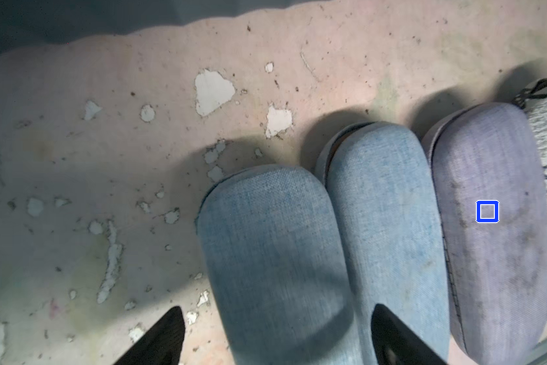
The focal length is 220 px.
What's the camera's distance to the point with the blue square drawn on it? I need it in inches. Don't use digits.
four inches
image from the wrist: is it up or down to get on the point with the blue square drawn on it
up
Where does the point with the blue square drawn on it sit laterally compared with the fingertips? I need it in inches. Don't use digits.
right four inches
